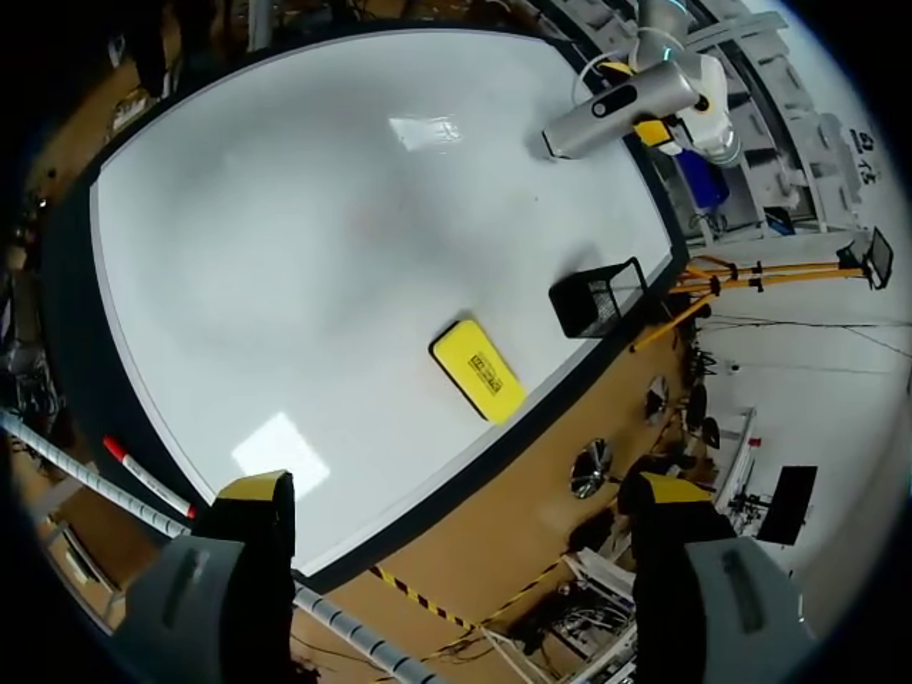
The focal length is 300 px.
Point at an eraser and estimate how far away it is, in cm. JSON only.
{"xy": [478, 371], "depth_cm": 29.2}
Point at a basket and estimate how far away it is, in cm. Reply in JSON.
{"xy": [597, 299], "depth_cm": 31.4}
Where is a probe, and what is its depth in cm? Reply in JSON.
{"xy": [612, 124], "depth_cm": 20.5}
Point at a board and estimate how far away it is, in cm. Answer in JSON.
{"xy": [358, 214], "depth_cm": 26.2}
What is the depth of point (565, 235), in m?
0.375
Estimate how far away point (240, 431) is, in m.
0.216
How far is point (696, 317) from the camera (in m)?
1.594
